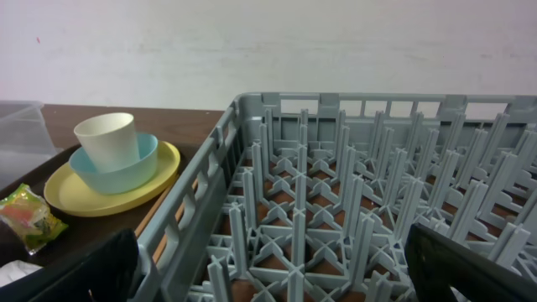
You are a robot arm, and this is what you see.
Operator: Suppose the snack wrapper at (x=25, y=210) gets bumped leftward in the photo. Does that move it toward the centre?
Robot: No.
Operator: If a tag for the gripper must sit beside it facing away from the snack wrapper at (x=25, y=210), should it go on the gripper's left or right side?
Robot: Right.
